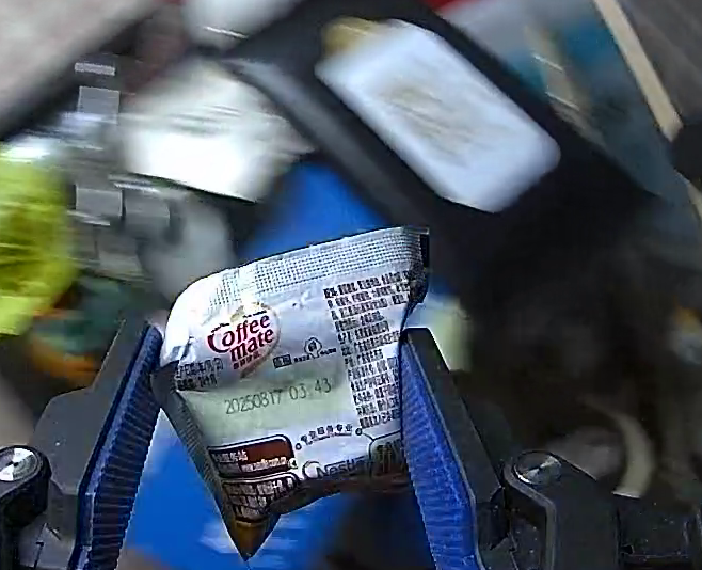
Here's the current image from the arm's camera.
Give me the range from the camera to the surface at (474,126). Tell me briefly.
The surface at (474,126) has a depth from the camera of 8.3 inches.

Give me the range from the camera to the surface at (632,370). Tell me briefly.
The surface at (632,370) has a depth from the camera of 10.0 inches.

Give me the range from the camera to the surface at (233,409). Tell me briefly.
The surface at (233,409) has a depth from the camera of 4.6 inches.

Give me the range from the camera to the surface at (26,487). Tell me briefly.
The surface at (26,487) has a depth from the camera of 2.9 inches.

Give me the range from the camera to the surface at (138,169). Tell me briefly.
The surface at (138,169) has a depth from the camera of 8.3 inches.

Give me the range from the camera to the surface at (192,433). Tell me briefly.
The surface at (192,433) has a depth from the camera of 4.7 inches.

